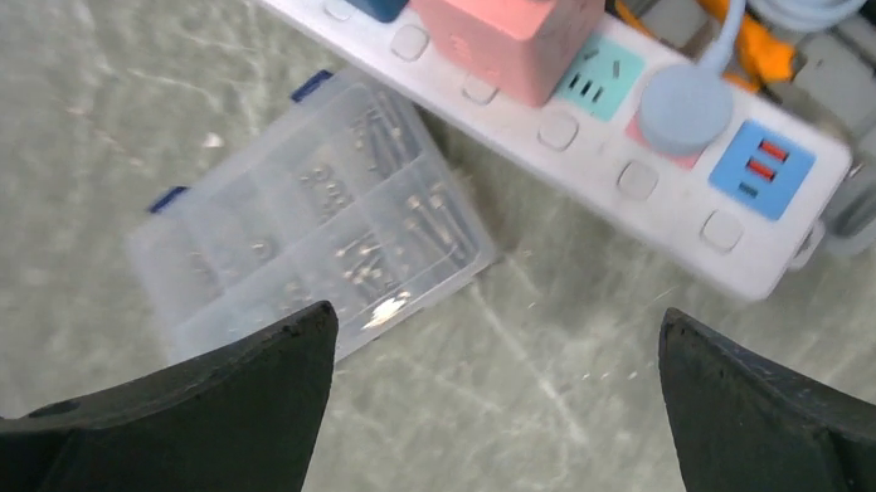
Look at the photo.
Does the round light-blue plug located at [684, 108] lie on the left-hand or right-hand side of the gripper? right
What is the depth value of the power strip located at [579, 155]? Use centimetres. ~24.3 cm
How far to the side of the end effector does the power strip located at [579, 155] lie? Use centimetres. right: 3.2 cm
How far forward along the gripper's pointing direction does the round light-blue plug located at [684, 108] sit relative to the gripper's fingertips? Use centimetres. ~10.6 cm
